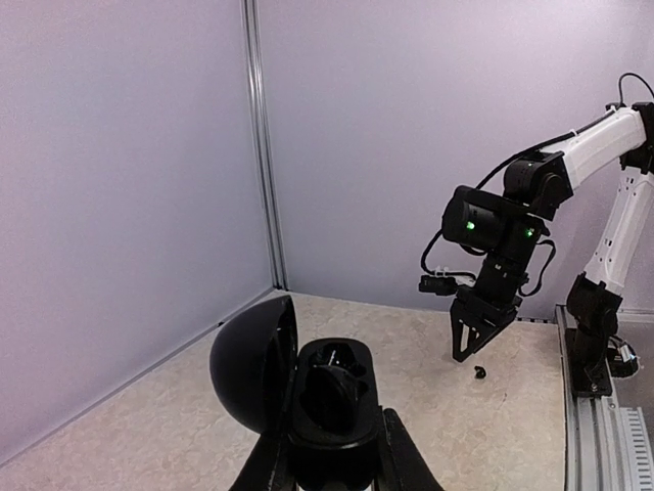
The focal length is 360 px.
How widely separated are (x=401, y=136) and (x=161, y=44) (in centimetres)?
55.7

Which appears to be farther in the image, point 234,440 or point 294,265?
point 294,265

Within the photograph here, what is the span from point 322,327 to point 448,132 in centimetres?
49.2

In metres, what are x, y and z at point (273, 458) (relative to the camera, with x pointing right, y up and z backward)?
(-0.011, -0.042, -0.063)

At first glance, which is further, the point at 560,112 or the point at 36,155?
the point at 560,112

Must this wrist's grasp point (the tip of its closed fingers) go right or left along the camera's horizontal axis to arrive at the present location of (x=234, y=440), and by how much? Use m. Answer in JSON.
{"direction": "left", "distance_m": 0.133}

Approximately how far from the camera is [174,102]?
2.216 feet

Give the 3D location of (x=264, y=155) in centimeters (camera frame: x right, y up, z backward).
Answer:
(-17.1, 24.0, -93.5)

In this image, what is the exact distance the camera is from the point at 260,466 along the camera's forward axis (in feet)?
0.201

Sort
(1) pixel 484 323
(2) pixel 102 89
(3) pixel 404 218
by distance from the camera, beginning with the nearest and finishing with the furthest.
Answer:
(1) pixel 484 323, (2) pixel 102 89, (3) pixel 404 218

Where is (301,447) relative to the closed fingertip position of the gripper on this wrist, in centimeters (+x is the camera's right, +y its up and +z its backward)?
(-0.7, 1.0, 2.9)

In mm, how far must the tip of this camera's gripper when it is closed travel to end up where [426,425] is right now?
424

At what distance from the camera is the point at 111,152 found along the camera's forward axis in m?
0.563

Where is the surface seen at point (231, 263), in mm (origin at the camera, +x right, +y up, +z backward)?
(-240, -43, -876)

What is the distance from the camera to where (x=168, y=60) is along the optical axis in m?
0.640

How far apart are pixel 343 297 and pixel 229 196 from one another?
0.397 metres

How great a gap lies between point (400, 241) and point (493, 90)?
0.403 metres

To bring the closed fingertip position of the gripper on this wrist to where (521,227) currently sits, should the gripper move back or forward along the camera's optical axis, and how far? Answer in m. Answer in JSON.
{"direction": "forward", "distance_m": 0.293}

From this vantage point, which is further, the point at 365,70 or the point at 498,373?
the point at 365,70

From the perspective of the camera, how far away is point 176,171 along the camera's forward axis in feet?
2.309

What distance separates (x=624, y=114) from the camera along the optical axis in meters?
0.347

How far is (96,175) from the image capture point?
1.777 ft

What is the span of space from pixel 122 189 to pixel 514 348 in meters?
0.780

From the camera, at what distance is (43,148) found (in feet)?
1.454

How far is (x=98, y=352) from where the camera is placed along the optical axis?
55.6 cm

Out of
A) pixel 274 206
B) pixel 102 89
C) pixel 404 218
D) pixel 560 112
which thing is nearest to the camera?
pixel 102 89

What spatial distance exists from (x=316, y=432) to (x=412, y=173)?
2.494 ft
